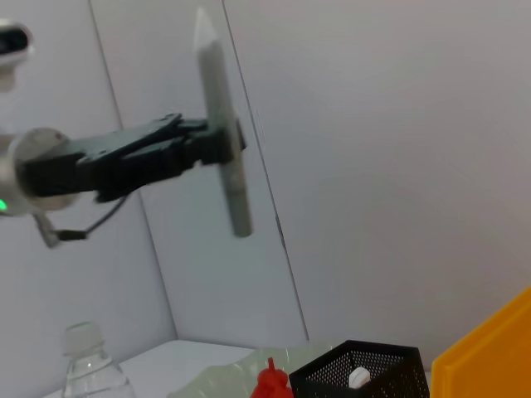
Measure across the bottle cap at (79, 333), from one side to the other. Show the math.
Real span ≈ 2.3 cm
Edge pixels: (76, 324), (85, 351)
Apparent span = √((85 − 76)² + (351 − 324)²) = 28 px
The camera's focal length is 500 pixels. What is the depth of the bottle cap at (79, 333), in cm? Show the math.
Depth = focal length × real span ÷ apparent span = 500 × 2.3 ÷ 28 = 41.1 cm
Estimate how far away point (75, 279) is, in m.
0.912
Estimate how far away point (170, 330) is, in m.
1.021
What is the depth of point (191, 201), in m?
0.875
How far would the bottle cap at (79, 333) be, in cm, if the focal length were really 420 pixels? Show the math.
Depth = focal length × real span ÷ apparent span = 420 × 2.3 ÷ 28 = 34.5 cm
